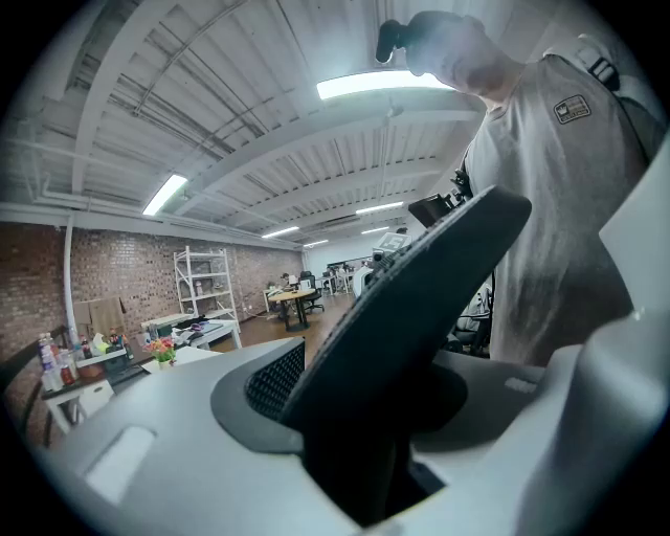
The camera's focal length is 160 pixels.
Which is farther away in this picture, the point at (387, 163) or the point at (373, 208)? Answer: the point at (373, 208)
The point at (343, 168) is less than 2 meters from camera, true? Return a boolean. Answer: false
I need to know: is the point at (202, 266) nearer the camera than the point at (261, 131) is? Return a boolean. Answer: false
